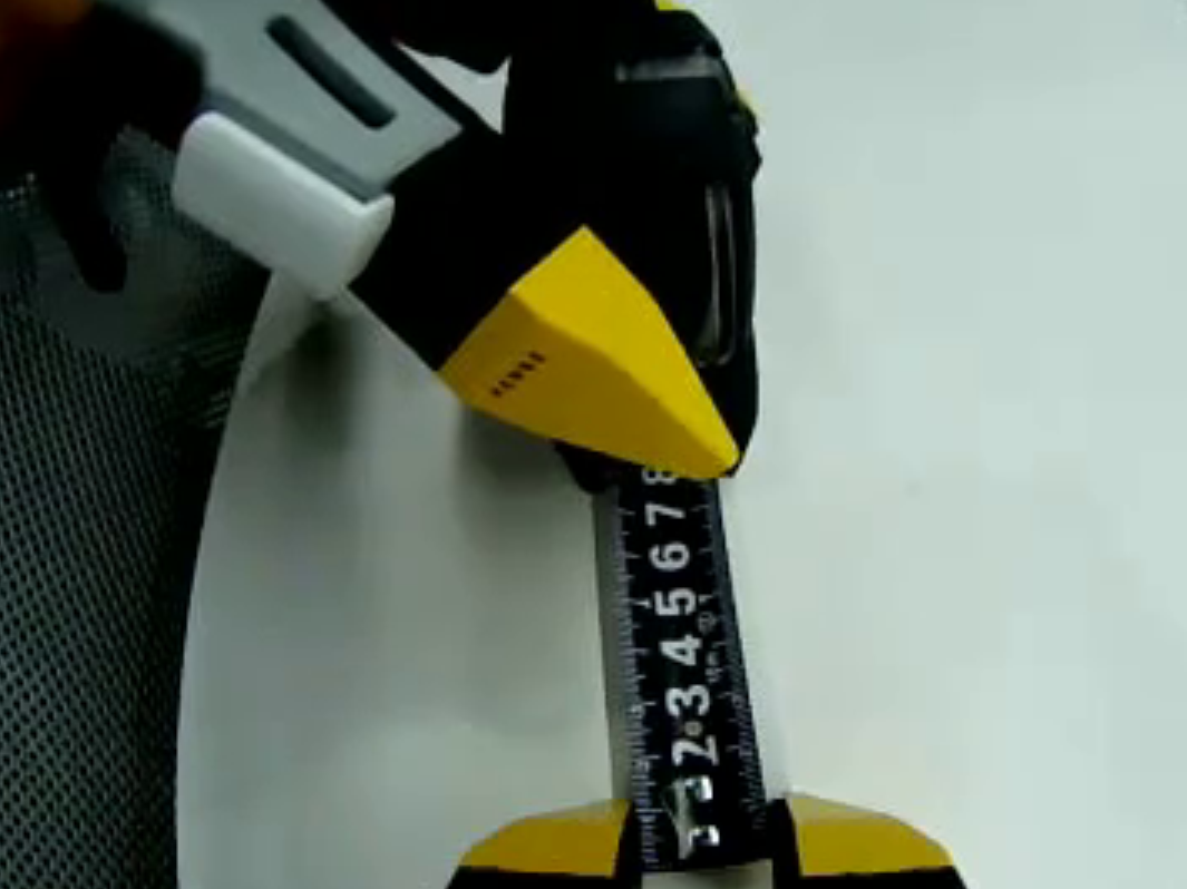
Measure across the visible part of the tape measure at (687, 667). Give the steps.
Actual size ≈ 2.7 cm
Edges: (609, 680), (745, 658)
Apparent size = √((745 − 609)² + (680 − 658)²) = 138 px
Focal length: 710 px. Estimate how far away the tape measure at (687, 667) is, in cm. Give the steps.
Distance from the camera = focal length × actual size ÷ apparent size = 710 × 2.7 ÷ 138 = 13.9 cm
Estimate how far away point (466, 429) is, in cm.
17.3
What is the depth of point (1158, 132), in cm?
24.3
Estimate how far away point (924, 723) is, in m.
0.13
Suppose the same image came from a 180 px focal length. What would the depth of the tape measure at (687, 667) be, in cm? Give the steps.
Distance from the camera = focal length × actual size ÷ apparent size = 180 × 2.7 ÷ 138 = 3.5 cm
